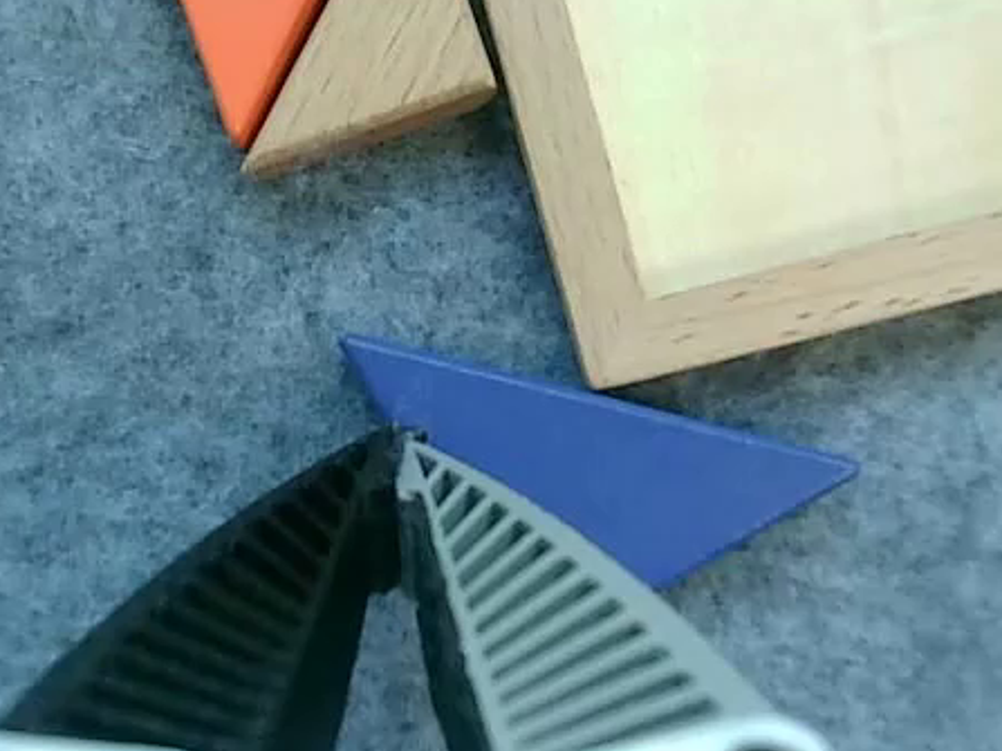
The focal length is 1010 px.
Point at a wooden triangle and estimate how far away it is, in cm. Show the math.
Position in the image: (388, 63)
Endpoints: (325, 9), (490, 96)
Size in the image = sqrt((490 - 325)^2 + (96 - 9)^2) = 187 px
Physical size: about 2.4 cm
Depth = focal length * physical size / size in the image = 1010 * 2.4 / 187 = 13.0 cm
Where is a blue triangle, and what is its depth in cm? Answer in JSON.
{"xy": [664, 489], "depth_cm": 12.0}
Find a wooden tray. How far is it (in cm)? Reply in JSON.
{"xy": [823, 19], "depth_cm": 13.1}
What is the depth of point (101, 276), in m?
0.14
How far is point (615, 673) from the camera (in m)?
0.09
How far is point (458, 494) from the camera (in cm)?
11.1
